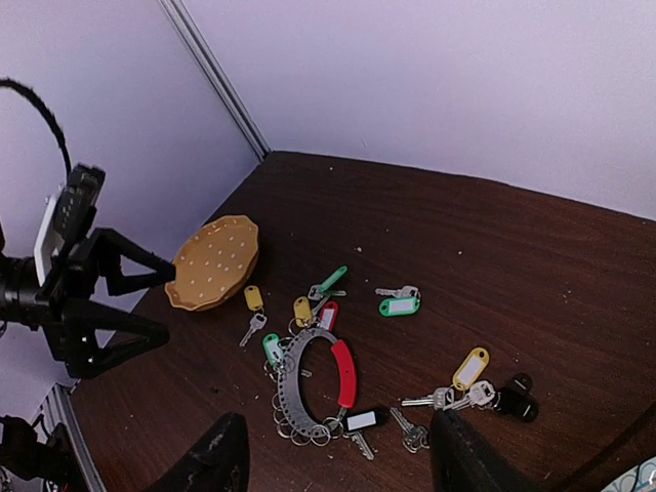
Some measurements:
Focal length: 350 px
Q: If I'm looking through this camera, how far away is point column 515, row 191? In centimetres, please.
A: 43.7 cm
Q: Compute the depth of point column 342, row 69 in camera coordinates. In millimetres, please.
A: 480 mm
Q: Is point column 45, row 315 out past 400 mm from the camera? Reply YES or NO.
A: NO
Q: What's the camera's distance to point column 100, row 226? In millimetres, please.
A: 574 mm
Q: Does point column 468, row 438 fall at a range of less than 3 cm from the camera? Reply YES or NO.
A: NO
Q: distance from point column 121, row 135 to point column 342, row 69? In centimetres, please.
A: 43.0 cm
